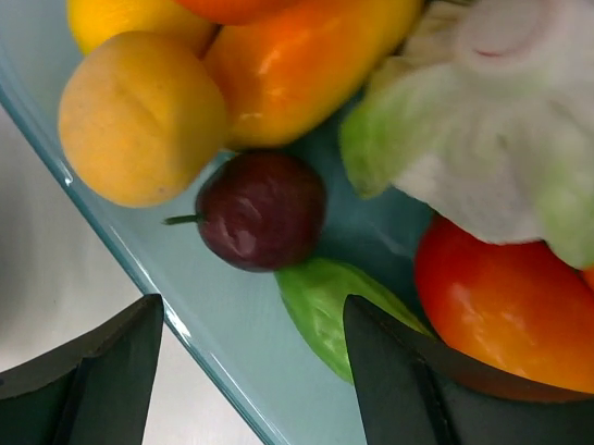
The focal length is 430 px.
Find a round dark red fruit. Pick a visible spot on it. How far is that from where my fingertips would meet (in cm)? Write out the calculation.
Where the fingertips would meet: pixel (251, 304), depth ≈ 14.9 cm
Round dark red fruit: pixel (260, 206), depth ≈ 18.1 cm
Forward = object depth - fingertip depth = 18.1 - 14.9 = 3.2 cm
Right of the fingertips ≈ 0.3 cm
Down from the fingertips ≈ -3.7 cm
Straight-line distance = √(forward² + right² + down²) = √(3.2² + 0.3² + (-3.7)²) = 4.9 cm
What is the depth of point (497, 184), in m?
0.137
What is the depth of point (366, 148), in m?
0.169
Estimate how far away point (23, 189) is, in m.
0.287
